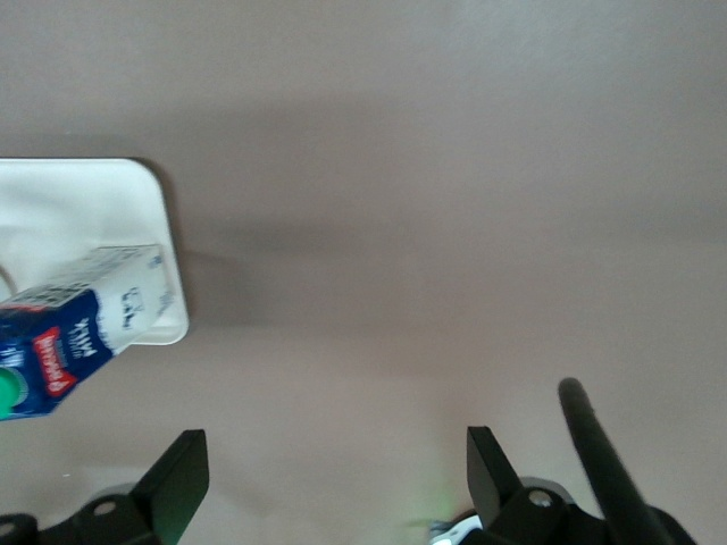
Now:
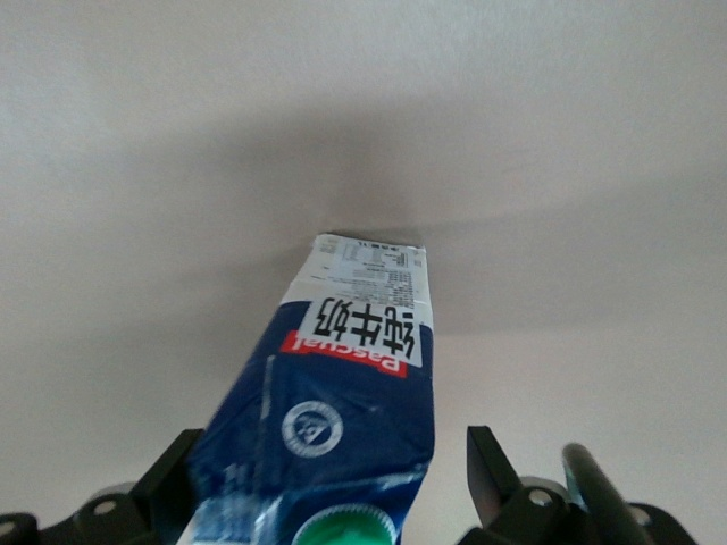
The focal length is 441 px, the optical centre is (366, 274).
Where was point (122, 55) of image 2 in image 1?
[489, 48]
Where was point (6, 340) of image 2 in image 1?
[301, 233]
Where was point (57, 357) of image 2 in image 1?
[334, 252]
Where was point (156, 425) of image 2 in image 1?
[384, 317]
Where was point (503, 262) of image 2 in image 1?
[679, 233]
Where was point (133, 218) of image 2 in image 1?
[443, 159]
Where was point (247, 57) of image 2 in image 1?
[570, 67]
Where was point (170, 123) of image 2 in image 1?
[501, 99]
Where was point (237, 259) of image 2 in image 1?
[504, 200]
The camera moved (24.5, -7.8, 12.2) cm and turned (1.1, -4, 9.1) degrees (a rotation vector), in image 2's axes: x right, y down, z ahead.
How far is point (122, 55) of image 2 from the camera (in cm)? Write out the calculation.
Same point in image 1: (489, 48)
Lens distortion: small
Corrected for the turn = (489, 48) rotated by (-1.1, 4, -9.1) degrees = (484, 35)
Parallax in x = 484 − 122 = 362 px
Pixels from centre = 484 − 366 = 118 px
Depth = (focal length × move right − pixels from centre × move ahead) ÷ parallax = (441 × 24.5 − 118 × 12.2) ÷ 362 = (10804.5 − 1439.6) ÷ 362 = 9364.9 ÷ 362 = 25.9 cm
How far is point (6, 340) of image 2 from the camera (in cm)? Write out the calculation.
Same point in image 1: (301, 233)
Lens distortion: small
Corrected for the turn = (301, 233) rotated by (-1.1, 4, -9.1) degrees = (327, 250)
Parallax in x = 327 − 6 = 321 px
Pixels from centre = 327 − 366 = -39 px
Depth = (focal length × move right − pixels from centre × move ahead) ÷ parallax = (441 × 24.5 − (-39) × 12.2) ÷ 321 = (10804.5 − (-475.8)) ÷ 321 = 11280.3 ÷ 321 = 35.1 cm
